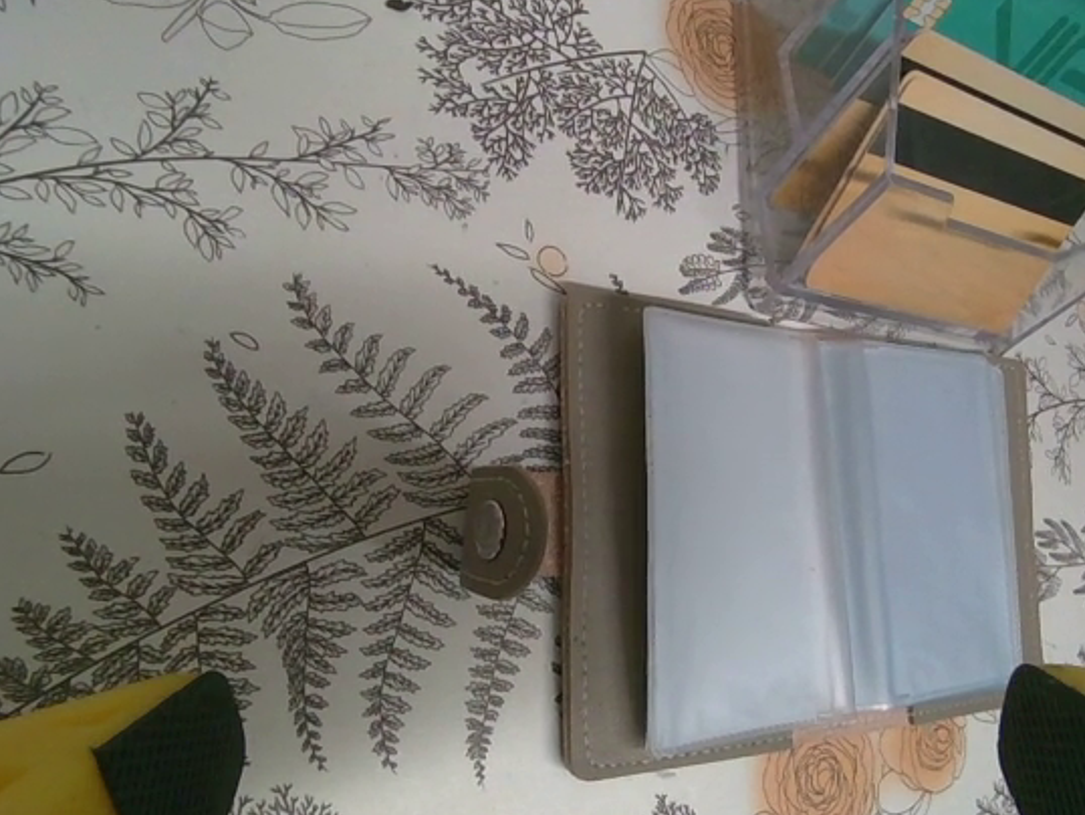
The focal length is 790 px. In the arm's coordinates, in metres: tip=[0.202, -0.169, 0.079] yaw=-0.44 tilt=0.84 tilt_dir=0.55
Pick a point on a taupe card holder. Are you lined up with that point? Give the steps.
Taupe card holder: at (608, 709)
Where the gripper would land, going straight down: (436, 667)
Gap right in the image: about 0.034 m
Gap up in the image: about -0.011 m
Image right, in the arm's axes = (cos(yaw), sin(yaw)) = (cos(-0.44), sin(-0.44)) = (0.905, -0.426)
Image up, in the arm's axes = (-sin(yaw), cos(yaw)) = (0.426, 0.905)
Move = gap right * image right + gap up * image up = 0.034 * (0.905, -0.426) + (-0.011) * (0.426, 0.905) = (0.026, -0.024) m
Goal = tip + move = (0.202, -0.169) + (0.026, -0.024) = (0.228, -0.193) m
Distance to move = sqrt(0.026^2 + (-0.024)^2) = 0.035 m
Lined up (within 0.02 m)? 0.035 >= 0.02, so no
